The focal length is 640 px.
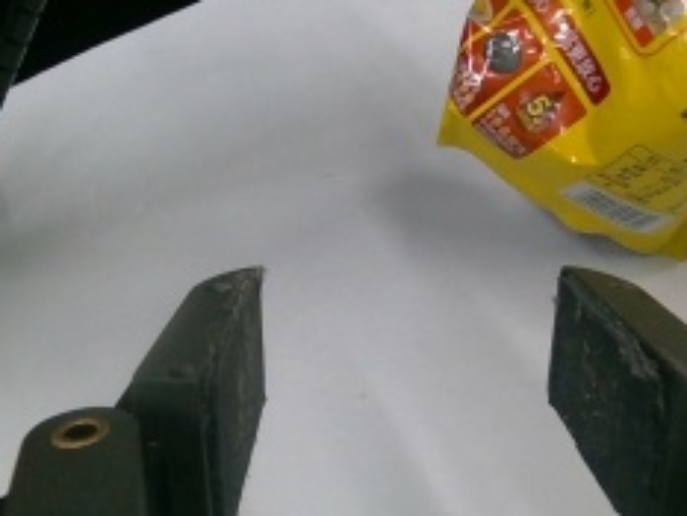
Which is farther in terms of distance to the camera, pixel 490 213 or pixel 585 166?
pixel 490 213

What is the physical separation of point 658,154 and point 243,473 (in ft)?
0.424

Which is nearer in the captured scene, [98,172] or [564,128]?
[564,128]

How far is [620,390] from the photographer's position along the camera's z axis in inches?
3.13

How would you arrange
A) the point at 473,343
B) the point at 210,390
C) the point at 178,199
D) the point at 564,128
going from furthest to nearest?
the point at 178,199 > the point at 473,343 > the point at 564,128 > the point at 210,390

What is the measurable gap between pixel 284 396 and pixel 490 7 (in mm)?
132

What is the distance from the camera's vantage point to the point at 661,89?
15.0 cm

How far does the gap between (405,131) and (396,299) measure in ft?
0.291

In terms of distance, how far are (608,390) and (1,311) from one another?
0.248m

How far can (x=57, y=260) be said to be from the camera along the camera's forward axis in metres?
0.271

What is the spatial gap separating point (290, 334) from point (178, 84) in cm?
17.3

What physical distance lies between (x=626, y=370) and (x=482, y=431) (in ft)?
0.373

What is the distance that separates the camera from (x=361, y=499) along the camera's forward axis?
18.1 cm

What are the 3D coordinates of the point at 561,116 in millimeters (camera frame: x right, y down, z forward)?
(57, -37, 168)

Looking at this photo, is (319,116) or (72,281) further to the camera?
(319,116)

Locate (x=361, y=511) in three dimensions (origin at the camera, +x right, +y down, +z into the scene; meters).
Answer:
(0.005, 0.072, 0.179)

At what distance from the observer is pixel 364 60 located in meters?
0.317

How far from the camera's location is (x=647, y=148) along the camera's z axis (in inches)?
6.22

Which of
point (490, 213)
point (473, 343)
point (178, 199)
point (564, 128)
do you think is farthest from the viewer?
point (178, 199)

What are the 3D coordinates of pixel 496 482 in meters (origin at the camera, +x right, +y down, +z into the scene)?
(0.043, 0.063, 0.176)

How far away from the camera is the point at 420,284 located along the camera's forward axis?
22.5 cm

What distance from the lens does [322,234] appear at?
0.249 meters

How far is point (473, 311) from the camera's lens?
21.3 cm
